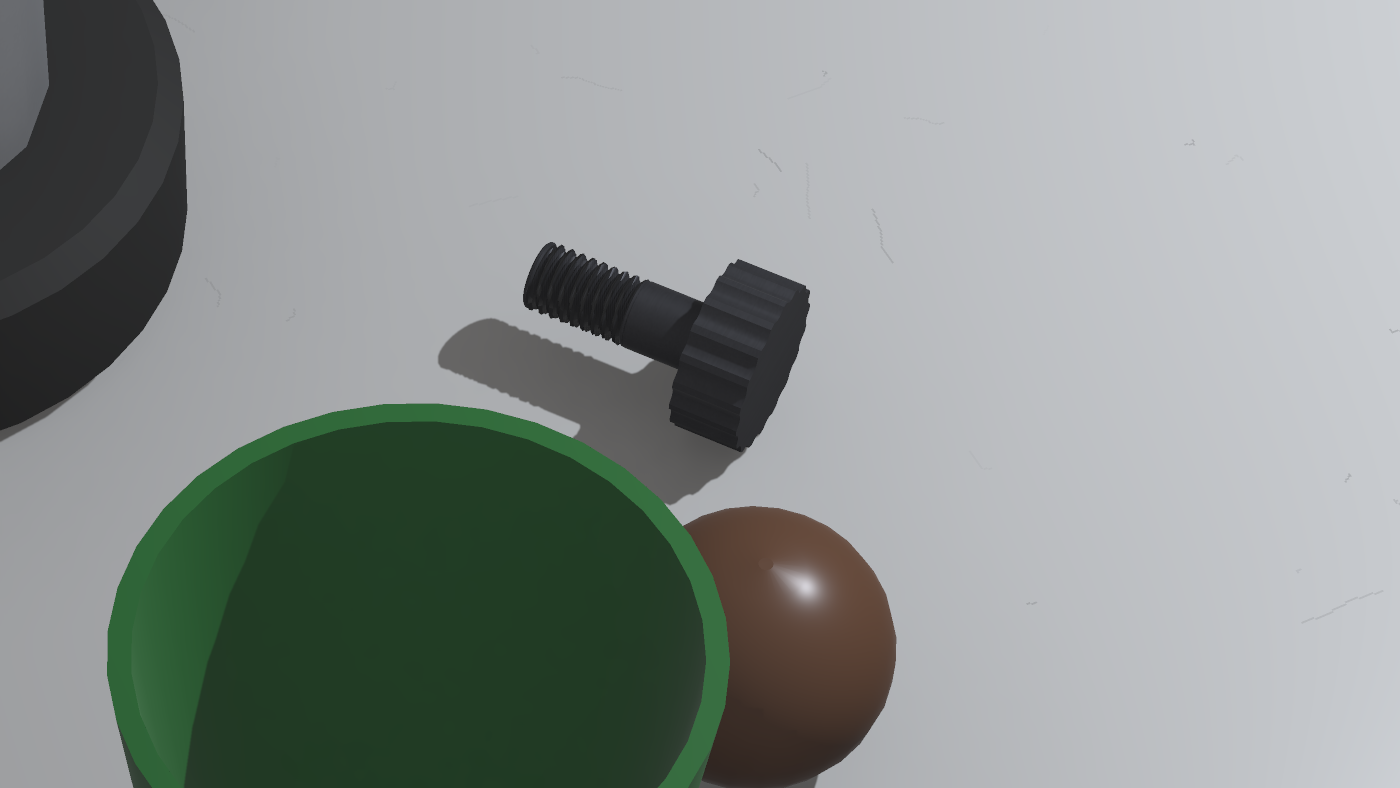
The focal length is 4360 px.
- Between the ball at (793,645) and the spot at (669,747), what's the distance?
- 7.3cm
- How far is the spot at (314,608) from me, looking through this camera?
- 58.6cm
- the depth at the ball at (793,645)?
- 63.7cm
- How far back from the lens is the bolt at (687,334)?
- 69.8cm
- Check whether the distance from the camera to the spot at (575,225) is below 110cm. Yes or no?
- Yes
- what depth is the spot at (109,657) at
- 53.9cm
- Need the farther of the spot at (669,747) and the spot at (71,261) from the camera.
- The spot at (71,261)
